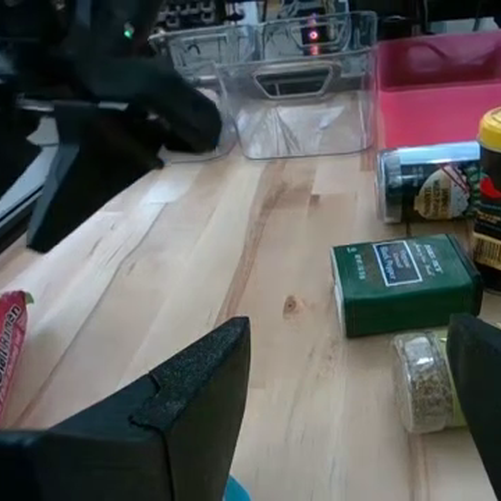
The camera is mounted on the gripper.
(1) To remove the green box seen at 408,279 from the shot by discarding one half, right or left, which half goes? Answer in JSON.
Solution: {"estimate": "right"}
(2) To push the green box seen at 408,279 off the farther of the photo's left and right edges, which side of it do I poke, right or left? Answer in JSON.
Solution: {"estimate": "right"}
